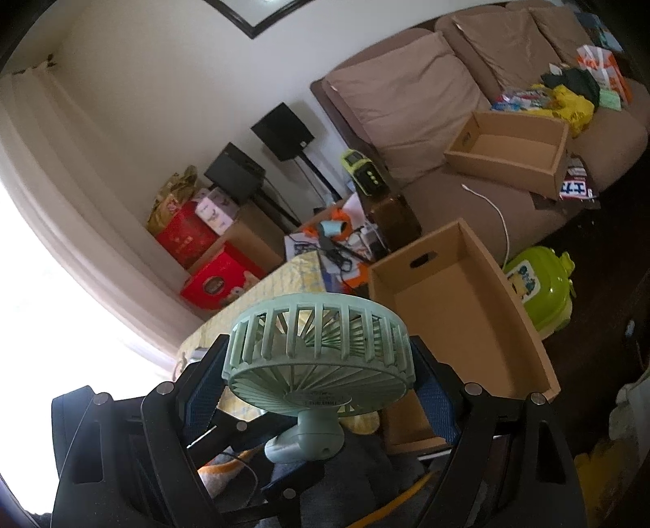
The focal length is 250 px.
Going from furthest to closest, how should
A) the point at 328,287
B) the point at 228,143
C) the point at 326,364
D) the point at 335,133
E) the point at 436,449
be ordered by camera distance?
the point at 335,133 > the point at 228,143 > the point at 328,287 > the point at 436,449 > the point at 326,364

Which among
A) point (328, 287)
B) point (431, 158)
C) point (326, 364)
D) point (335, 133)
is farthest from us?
point (335, 133)

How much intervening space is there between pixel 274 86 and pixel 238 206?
23.71 inches

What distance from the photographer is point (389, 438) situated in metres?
0.27

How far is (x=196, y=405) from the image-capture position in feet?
0.22

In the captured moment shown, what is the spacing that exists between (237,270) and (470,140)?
974 millimetres

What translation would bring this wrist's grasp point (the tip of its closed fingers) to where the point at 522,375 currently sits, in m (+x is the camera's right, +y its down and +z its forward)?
(0.325, 0.135, 0.145)

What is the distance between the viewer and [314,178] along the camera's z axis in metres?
1.20

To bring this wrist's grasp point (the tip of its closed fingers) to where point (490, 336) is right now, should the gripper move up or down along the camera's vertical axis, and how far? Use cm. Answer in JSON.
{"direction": "down", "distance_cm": 8.6}

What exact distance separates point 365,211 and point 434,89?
1.947ft

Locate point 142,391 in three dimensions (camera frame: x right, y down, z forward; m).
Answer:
(-0.653, 0.452, 0.668)

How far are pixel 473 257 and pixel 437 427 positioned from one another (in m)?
0.49

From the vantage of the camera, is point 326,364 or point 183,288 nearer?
point 326,364

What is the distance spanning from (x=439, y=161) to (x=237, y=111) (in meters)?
0.92

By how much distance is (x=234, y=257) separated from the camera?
3.012ft

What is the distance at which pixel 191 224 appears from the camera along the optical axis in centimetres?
91.7

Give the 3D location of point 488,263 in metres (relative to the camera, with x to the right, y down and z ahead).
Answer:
(0.282, -0.009, 0.346)

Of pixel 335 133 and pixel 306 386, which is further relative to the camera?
pixel 335 133

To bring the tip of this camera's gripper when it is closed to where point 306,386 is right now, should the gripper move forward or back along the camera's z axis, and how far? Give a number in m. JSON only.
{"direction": "back", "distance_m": 0.045}

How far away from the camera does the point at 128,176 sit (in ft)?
3.07

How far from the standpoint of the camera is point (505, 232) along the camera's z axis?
0.47 meters

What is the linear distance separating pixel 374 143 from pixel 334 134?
1.217ft

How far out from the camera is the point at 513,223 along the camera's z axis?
1.511 ft

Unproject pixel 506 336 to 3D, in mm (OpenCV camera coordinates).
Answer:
(329, 119, 336)

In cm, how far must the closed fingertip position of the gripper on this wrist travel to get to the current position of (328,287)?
36.6

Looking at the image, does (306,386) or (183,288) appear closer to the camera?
(306,386)

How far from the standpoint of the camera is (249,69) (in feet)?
2.78
